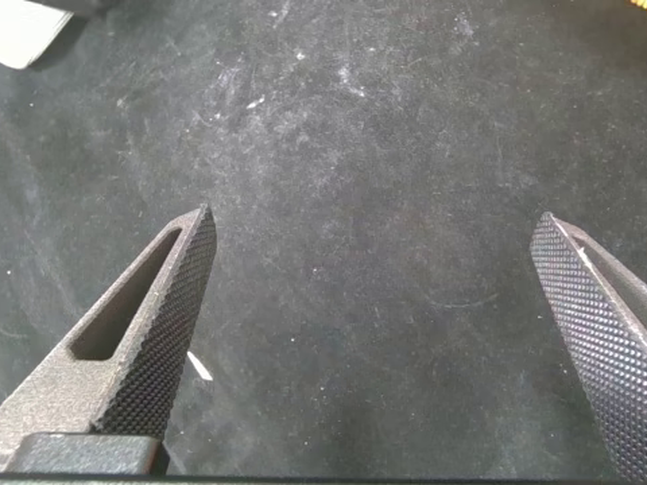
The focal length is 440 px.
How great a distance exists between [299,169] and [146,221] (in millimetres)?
104

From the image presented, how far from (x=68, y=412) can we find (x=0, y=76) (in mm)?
368

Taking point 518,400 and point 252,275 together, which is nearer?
point 518,400

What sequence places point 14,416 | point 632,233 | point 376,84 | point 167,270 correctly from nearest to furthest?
point 14,416 → point 167,270 → point 632,233 → point 376,84

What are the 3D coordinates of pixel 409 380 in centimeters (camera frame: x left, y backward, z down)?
(-3.8, -19.3, 6.2)

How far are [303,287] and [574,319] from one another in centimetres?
13.6

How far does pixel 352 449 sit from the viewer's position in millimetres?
199

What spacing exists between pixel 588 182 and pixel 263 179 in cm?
15.4

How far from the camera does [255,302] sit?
9.00 inches

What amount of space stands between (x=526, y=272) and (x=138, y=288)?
0.490ft

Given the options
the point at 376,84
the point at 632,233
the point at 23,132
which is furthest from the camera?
the point at 23,132

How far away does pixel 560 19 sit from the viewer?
7.44 inches

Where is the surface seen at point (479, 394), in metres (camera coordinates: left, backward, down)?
(-0.066, -0.182, 0.064)

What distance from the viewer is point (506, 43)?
0.197 metres

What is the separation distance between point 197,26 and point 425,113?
0.524ft

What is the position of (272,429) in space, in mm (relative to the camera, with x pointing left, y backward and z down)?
(25, -215, 92)

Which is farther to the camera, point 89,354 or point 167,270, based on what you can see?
point 167,270

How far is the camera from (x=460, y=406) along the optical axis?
0.184m

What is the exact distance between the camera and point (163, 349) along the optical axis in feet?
0.337

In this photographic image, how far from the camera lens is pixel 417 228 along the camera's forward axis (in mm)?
201

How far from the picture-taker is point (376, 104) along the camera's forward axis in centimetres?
21.8

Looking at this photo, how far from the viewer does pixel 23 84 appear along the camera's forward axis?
13.01 inches

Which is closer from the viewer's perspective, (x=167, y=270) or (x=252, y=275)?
(x=167, y=270)
